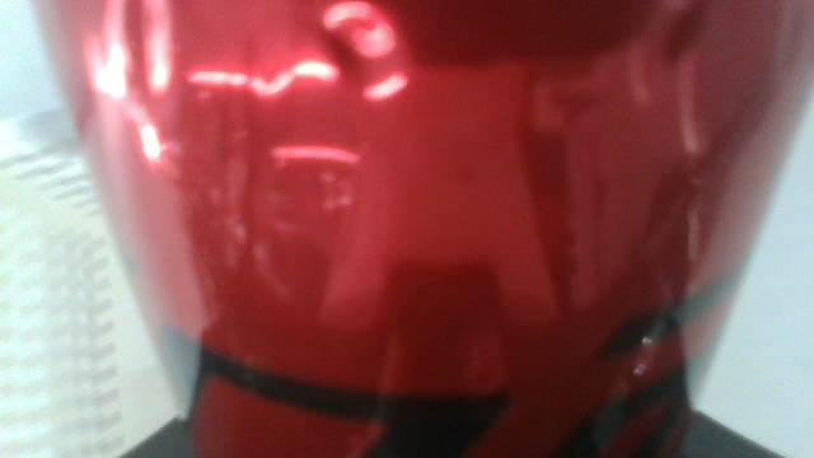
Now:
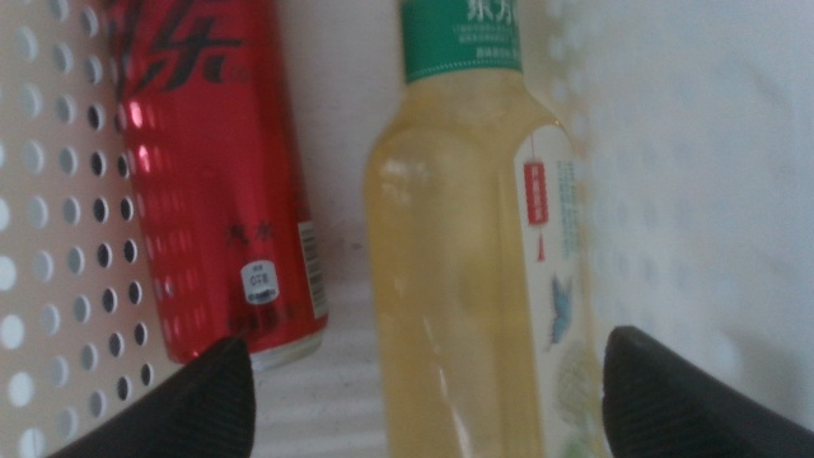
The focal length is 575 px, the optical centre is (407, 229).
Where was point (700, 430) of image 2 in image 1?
on the gripper
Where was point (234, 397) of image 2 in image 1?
on the gripper
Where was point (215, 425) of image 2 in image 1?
on the gripper
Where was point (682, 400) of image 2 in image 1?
on the gripper
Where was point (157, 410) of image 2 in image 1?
on the gripper
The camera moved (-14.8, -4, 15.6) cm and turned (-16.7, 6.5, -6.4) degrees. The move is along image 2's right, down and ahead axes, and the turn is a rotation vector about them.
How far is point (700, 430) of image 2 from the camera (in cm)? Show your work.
Match in image 1: it moves with the camera, so can't triangulate
Depth by eye ≈ 8.3 cm
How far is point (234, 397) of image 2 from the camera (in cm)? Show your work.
Match in image 1: it moves with the camera, so can't triangulate
Depth by eye ≈ 11.0 cm
